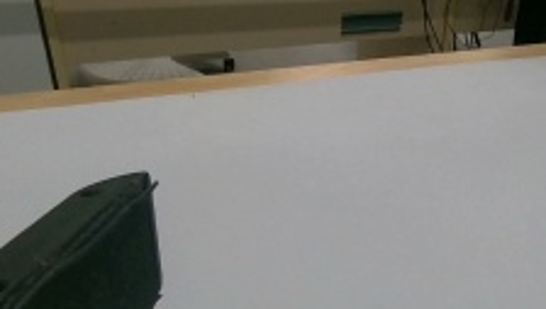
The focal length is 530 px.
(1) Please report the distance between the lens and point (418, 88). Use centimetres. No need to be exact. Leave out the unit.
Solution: 46
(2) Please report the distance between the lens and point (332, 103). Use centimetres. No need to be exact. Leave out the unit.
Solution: 43
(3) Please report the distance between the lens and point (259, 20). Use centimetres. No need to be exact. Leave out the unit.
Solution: 153
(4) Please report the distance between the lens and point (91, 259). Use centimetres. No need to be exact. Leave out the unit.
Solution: 7
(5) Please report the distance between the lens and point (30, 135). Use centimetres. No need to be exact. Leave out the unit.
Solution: 38
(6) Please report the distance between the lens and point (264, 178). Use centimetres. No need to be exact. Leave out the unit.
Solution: 33
